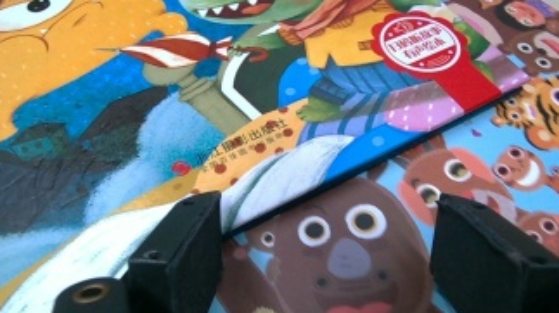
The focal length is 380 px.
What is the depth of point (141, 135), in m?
0.104
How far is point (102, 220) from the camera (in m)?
0.091
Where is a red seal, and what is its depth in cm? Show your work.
Location: (419, 44)
Edge pixels: (384, 23), (500, 91)
Size in the image = sqrt((500 - 384)**2 + (91 - 23)**2) = 134 px
Real size ~ 4.9 cm
Depth = focal length * real size / size in the image = 380 * 4.9 / 134 = 13.9 cm
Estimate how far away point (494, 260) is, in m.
0.069
